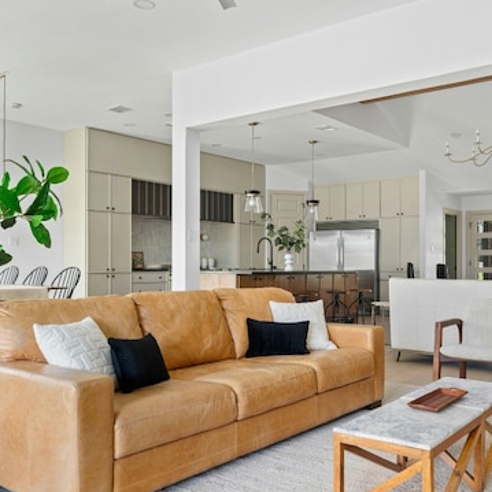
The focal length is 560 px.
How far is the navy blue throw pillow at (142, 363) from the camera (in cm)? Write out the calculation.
Edges: (121, 338), (130, 393)
Physical span ~ 27.2 cm
Span in the image = sqrt((130 - 121)**2 + (393 - 338)**2) = 56 px
Distance = focal length * physical span / span in the image = 560 * 27.2 / 56 = 272.0 cm
